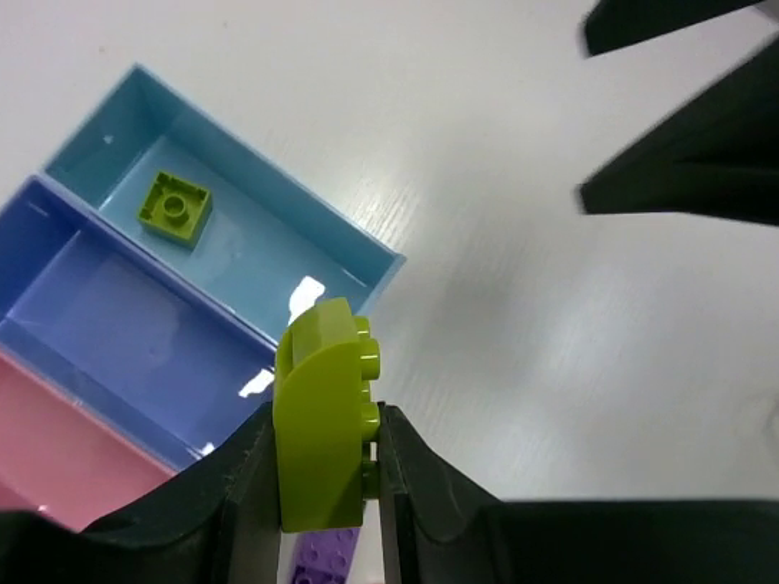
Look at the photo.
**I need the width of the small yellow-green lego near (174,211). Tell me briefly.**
I'd put it at 3.5 centimeters.

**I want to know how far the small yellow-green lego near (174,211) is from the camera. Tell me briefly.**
I'd say 32.9 centimeters.

